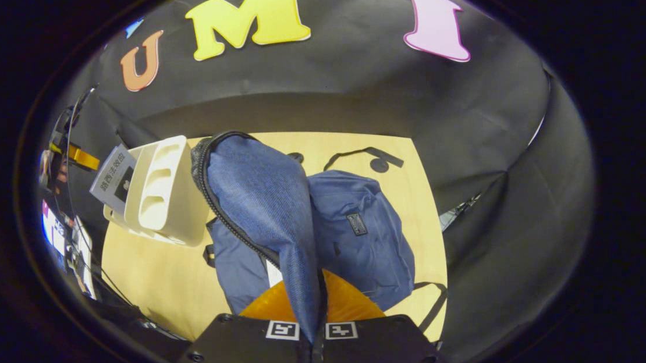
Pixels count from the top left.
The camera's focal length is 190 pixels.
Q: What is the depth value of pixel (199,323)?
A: 25.0 cm.
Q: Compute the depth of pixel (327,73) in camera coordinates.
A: 41.9 cm.
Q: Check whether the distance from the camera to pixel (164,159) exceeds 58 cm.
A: No.
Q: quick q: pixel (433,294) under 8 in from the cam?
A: No.
